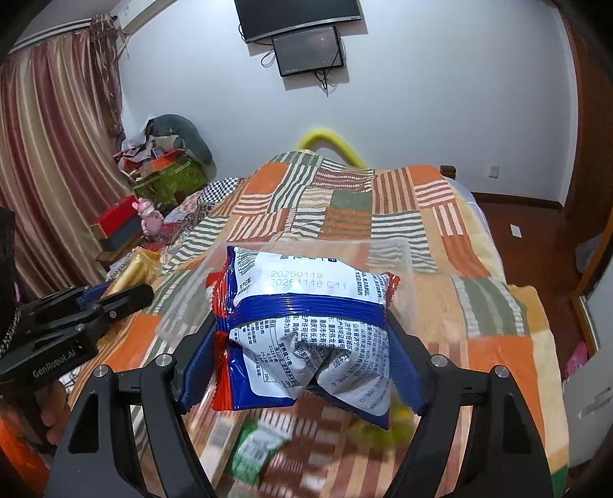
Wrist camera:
The camera is separated from the point at <296, 140> by 58.4 inches.
distance from the point at <296, 140> to the point at <299, 321> is roughly 63.4 inches
The image puts the point at <241, 128> at a depth of 58.6 inches.
A string stretched from the point at <184, 95> to the point at <265, 403> would measure 78.8 inches.
The z-distance from the camera to the point at <265, 403> is 3.2 inches.
In the comparison between the point at <184, 95> and the point at <253, 254>, the closer to the camera is the point at <253, 254>.
Judging by eye, the point at <299, 321> is 3.4 inches from the camera.
The point at <361, 68> sits 41.5 inches from the camera.
